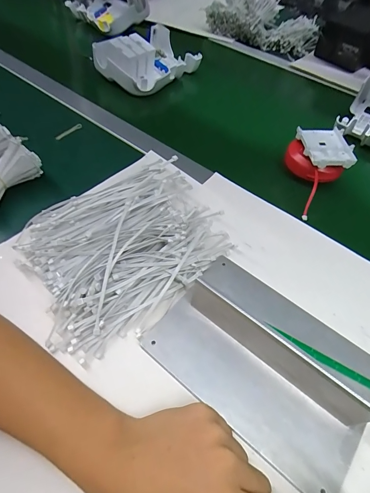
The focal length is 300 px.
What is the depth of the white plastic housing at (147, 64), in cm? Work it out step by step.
Endpoints: (110, 81), (201, 53)
True size: about 19.4 cm
Apparent size = sqrt((201 - 110)^2 + (81 - 53)^2) = 95 px
Distance from the camera = focal length * true size / apparent size = 300 * 19.4 / 95 = 61.3 cm
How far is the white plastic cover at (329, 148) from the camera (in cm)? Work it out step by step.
Endpoints: (297, 128), (356, 161)
True size: about 9.9 cm
Apparent size = sqrt((356 - 297)^2 + (161 - 128)^2) = 68 px
Distance from the camera = focal length * true size / apparent size = 300 * 9.9 / 68 = 43.7 cm
